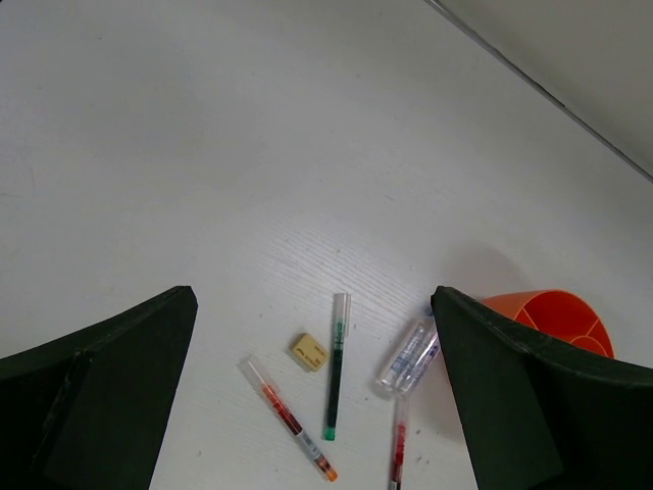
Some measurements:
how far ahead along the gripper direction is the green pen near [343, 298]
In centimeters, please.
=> About 13.6 centimeters.
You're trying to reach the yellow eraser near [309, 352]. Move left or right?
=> Left.
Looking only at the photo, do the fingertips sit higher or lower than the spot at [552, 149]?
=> Lower.
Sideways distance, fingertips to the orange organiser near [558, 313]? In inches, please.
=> Right: 9.8 inches.
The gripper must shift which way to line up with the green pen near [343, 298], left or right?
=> Right.
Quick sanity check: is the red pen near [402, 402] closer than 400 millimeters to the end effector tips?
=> Yes.
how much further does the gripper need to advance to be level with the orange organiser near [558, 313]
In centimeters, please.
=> About 13.0 centimeters.
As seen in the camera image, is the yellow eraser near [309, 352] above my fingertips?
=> No.
